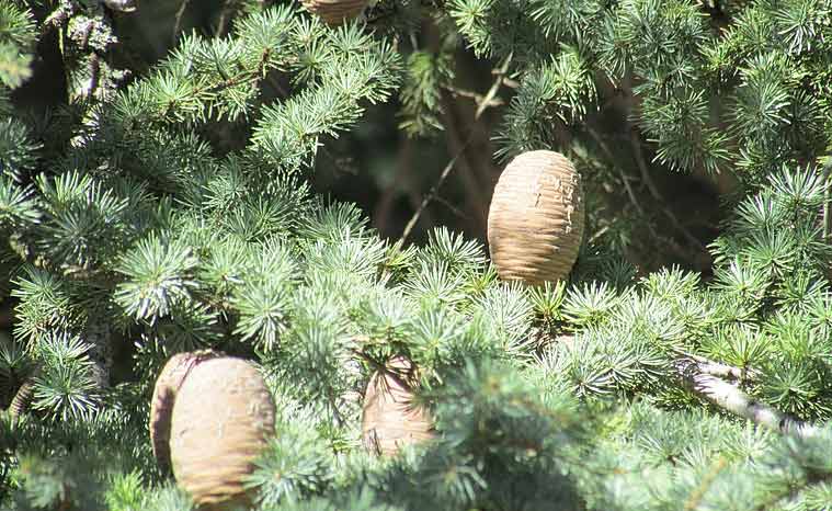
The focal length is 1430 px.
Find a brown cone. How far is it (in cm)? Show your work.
Position in the image: (536, 218)
Edge pixels: (527, 283), (545, 150)
Size in the image = √((545 - 527)² + (283 - 150)²) = 134 px
True size ≈ 8.3 cm
Depth = focal length × true size / size in the image = 1430 × 8.3 / 134 = 88.6 cm
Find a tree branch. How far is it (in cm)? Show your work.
Position in the image: (739, 401)
Edge pixels: (675, 368), (810, 436)
Size in the image = √((810 - 675)² + (436 - 368)²) = 151 px
True size ≈ 8.9 cm
Depth = focal length × true size / size in the image = 1430 × 8.9 / 151 = 84.3 cm
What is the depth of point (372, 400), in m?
0.79
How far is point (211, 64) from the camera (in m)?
0.93
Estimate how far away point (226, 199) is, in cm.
88.8
